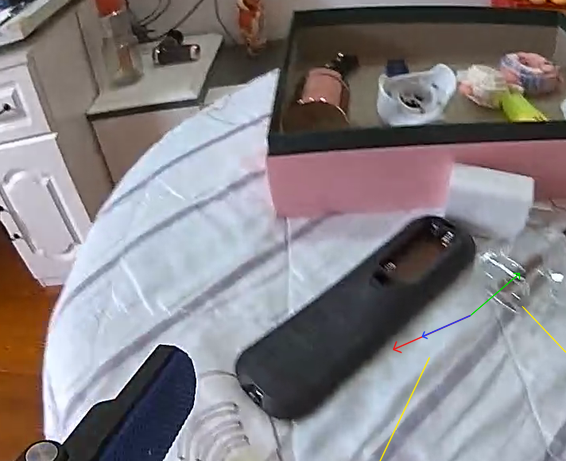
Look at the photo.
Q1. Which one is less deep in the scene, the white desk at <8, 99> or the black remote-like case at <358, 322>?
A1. The black remote-like case.

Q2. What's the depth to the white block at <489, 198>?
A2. ~25.4 cm.

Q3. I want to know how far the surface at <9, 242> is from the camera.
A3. ~147.7 cm.

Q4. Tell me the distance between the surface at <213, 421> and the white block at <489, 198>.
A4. ~18.6 cm.

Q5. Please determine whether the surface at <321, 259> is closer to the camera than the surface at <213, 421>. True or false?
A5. False.

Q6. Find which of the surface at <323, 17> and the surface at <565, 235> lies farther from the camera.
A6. The surface at <323, 17>.

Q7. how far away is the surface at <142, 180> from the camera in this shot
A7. ~36.1 cm.

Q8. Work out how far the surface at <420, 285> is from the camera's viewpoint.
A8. ~24.0 cm.

